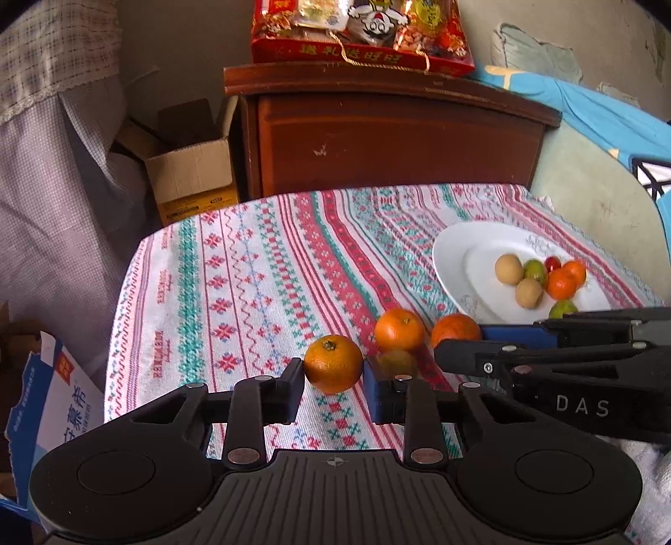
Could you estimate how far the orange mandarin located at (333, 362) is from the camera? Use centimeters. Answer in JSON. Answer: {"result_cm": 14.5}
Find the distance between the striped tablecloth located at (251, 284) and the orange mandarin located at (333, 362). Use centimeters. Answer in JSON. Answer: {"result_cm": 13.2}
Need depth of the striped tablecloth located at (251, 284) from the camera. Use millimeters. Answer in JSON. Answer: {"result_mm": 251}
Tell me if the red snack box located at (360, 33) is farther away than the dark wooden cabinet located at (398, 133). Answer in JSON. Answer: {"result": true}
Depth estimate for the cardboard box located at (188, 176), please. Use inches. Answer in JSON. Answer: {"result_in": 15.2}
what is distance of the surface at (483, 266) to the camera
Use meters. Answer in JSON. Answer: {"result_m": 0.280}
